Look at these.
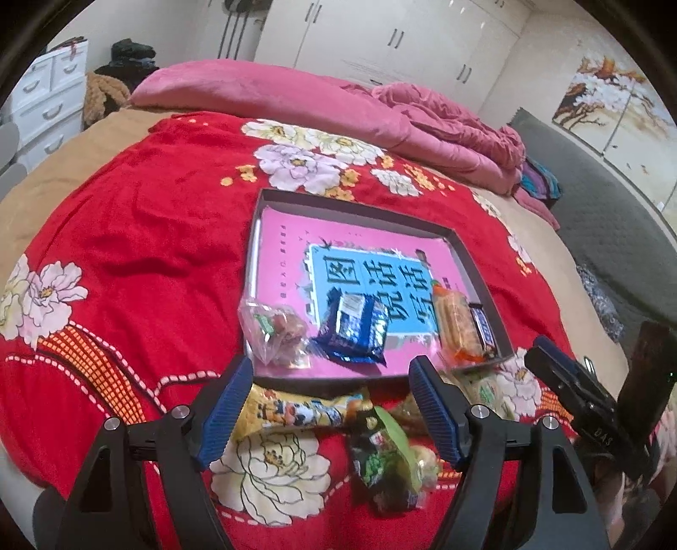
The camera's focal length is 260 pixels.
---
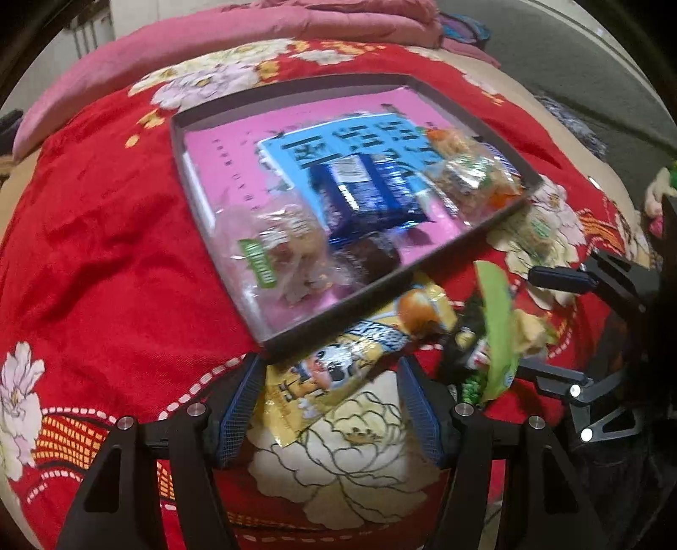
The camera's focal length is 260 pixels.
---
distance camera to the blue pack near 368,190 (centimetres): 14.8
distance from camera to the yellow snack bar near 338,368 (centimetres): 11.1
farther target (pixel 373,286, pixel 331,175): pixel 331,175
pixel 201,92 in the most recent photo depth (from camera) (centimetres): 22.8
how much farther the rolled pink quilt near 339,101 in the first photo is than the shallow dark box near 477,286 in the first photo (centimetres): 22.9
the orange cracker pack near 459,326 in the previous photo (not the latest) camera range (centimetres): 26.5
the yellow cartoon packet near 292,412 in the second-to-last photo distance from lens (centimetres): 15.3
